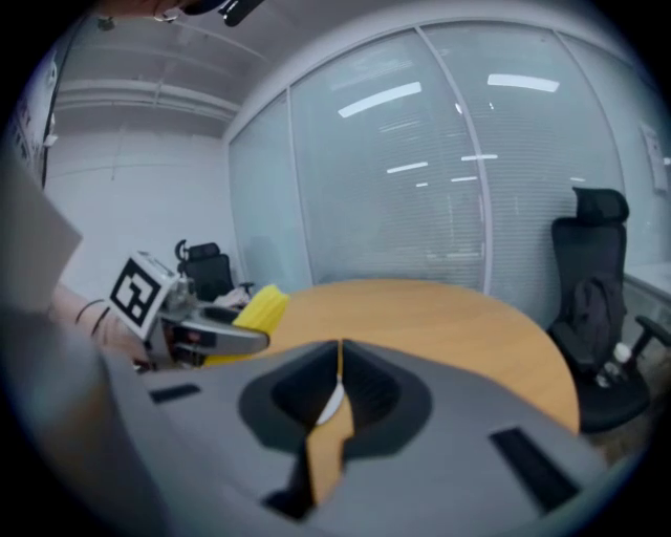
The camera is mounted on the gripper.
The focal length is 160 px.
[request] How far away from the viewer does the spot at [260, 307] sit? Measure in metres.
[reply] The camera is 0.183 meters from the spot at [260, 307].
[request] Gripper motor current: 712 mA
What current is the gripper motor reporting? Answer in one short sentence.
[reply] The gripper motor current is 712 mA.
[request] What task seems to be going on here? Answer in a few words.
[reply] Handling a yellow item with grippers
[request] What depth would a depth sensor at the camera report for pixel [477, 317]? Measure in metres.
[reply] Somewhere near 0.354 meters.
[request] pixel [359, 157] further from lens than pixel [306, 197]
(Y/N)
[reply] N
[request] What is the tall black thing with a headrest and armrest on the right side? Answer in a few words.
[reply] An office chair
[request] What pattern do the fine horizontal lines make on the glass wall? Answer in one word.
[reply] Stripes
